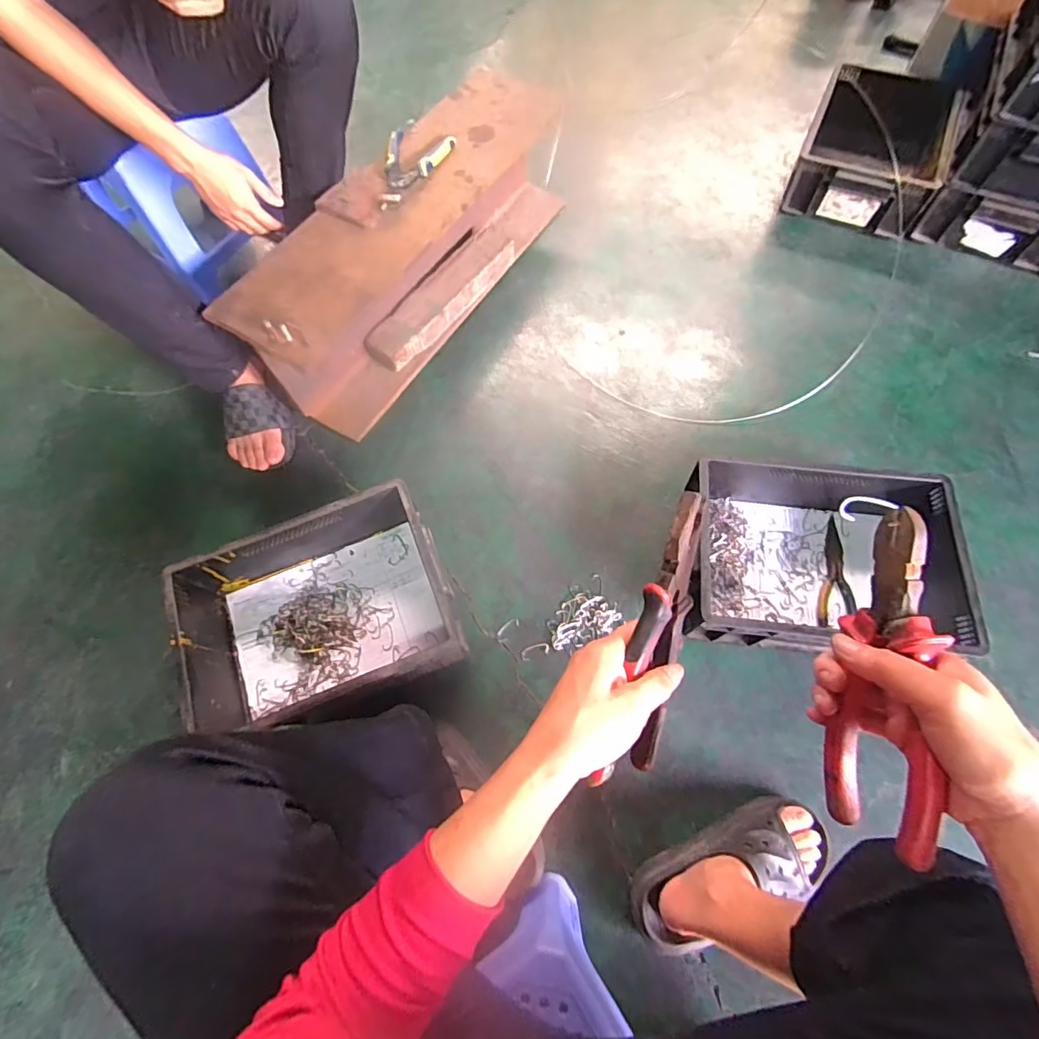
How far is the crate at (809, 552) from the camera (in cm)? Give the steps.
Opposite edges: (693, 571), (975, 581)
True span across the view ≈ 39.9 cm
Span in the image = √((975 - 693)² + (581 - 571)²) = 282 px
Focal length ≈ 520 px
Depth = focal length · true span / span in the image = 520 · 39.9 / 282 = 73.6 cm
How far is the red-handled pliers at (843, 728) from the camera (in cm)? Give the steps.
Opposite edges: (912, 508), (902, 861)
True span across the view ≈ 20.2 cm
Span in the image = √((912 - 902)² + (861 - 508)²) = 353 px
Depth = focal length · true span / span in the image = 520 · 20.2 / 353 = 29.8 cm
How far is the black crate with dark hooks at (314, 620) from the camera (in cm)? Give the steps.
Opposite edges: (179, 672), (445, 572)
True span across the view ≈ 38.9 cm
Span in the image = √((445 - 179)² + (672 - 572)²) = 284 px
Depth = focal length · true span / span in the image = 520 · 38.9 / 284 = 71.2 cm
